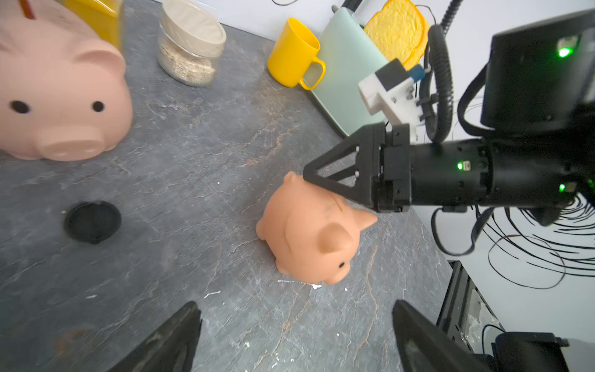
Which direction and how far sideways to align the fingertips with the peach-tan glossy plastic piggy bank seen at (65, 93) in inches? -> left by 6.1in
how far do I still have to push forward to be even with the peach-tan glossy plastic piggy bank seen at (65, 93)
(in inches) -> 3.6in
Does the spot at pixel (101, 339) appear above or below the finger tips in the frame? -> below
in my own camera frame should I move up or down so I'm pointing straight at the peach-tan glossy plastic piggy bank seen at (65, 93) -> up
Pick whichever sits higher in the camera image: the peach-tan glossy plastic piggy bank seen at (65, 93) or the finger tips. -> the peach-tan glossy plastic piggy bank seen at (65, 93)
